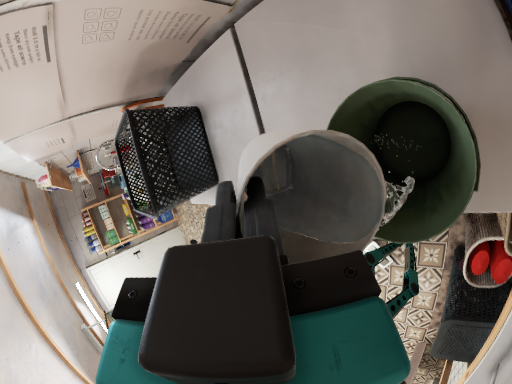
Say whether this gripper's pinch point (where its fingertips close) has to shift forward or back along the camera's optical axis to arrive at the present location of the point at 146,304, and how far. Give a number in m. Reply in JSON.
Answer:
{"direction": "back", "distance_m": 0.095}

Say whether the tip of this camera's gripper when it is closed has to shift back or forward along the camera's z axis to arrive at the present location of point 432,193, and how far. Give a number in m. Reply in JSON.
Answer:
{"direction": "forward", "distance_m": 0.093}

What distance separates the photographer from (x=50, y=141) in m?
0.81

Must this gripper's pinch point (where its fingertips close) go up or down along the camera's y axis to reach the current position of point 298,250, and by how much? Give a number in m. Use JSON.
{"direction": "down", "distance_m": 0.046}

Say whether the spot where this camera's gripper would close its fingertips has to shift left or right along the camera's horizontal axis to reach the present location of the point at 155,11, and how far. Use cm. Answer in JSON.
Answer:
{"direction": "left", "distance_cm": 23.8}

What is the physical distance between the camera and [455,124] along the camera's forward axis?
166 mm

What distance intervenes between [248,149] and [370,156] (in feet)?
0.37

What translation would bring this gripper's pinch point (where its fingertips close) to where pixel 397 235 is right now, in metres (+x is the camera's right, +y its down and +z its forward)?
(0.177, 0.049, 0.058)

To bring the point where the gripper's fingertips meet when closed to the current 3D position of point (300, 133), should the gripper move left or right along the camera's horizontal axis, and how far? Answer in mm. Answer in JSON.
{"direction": "right", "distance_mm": 33}

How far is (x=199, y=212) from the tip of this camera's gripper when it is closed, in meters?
3.09

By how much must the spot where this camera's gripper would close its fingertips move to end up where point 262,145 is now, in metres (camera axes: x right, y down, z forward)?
(0.014, -0.034, -0.014)

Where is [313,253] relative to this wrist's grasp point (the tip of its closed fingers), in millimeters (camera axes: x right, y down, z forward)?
(55, 47, 7)

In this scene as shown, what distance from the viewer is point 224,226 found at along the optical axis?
0.360 feet

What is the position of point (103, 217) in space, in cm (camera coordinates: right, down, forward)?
(-250.4, 41.9, 294.3)

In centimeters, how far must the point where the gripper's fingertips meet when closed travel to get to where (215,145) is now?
61.7

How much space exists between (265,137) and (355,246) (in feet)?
0.37

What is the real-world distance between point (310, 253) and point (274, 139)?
94mm

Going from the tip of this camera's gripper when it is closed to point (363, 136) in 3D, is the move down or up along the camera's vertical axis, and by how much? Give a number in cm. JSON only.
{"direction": "up", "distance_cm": 9.2}

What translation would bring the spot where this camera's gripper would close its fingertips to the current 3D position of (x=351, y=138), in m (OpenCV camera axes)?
(0.064, -0.033, -0.045)

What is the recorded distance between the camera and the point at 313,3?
32.1cm
